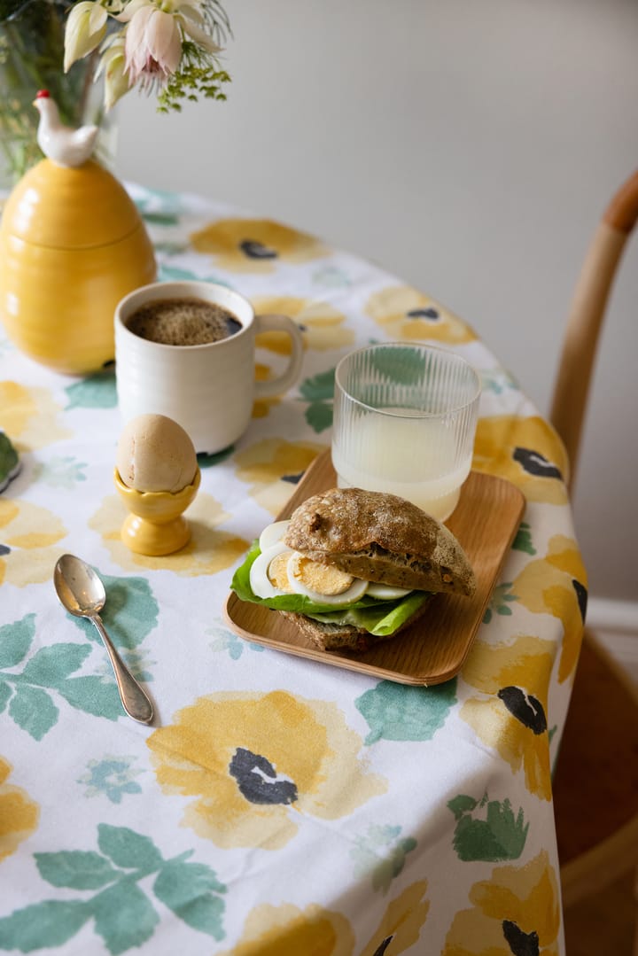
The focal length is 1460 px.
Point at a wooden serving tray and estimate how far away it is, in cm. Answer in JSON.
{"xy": [443, 616], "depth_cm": 82.3}
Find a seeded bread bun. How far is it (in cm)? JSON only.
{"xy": [381, 541], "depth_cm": 78.1}
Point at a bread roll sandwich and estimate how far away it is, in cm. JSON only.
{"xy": [354, 568], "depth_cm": 78.4}
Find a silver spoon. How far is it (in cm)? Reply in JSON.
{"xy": [90, 606], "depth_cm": 83.3}
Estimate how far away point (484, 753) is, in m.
0.76
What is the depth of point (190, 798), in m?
0.73
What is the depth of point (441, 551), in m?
0.80
